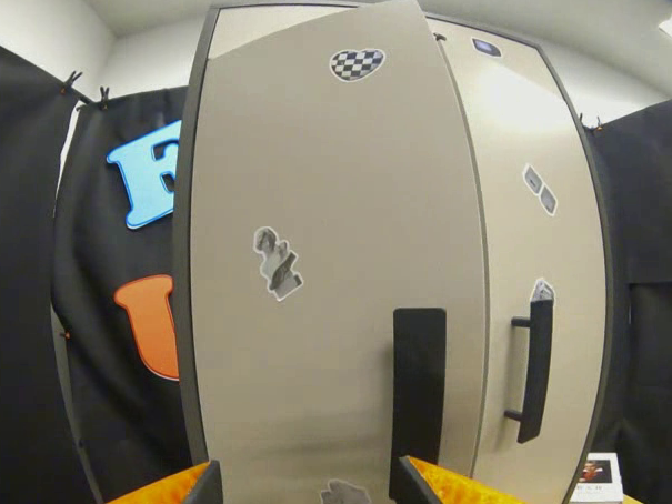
- Which lies at a shorter distance from the camera: pixel (588, 270) or pixel (114, 400)?
- Pixel (588, 270)
- How far is pixel (365, 319) located from pixel (228, 184)? A rough figure will do.
- About 7 in
- In this image, which is closer: pixel (450, 219) or pixel (102, 162)?
- Pixel (450, 219)
- If you measured straight from pixel (114, 400) to pixel (450, 219) with a ruler, what would you get? A rough figure will do.
- About 39 in
- Looking at this photo, what's the depth of pixel (56, 219)? A rough figure will do.
- About 30 in
- Work out how far pixel (228, 184) is from the camera's viewpoint. A rough figure will do.
- About 12 in
- Along the viewing direction, how far away is pixel (365, 319)? A rough figure will do.
- About 10 in
